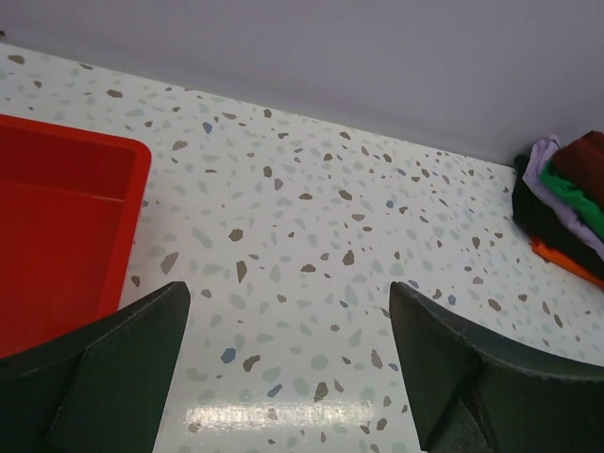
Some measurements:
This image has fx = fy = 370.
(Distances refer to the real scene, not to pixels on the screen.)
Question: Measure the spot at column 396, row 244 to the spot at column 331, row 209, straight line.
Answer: Close to 100mm.

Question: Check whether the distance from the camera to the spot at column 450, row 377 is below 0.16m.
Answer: Yep.

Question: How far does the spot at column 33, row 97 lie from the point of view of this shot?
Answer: It's about 427mm away.

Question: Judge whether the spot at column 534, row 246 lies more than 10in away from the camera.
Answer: Yep.

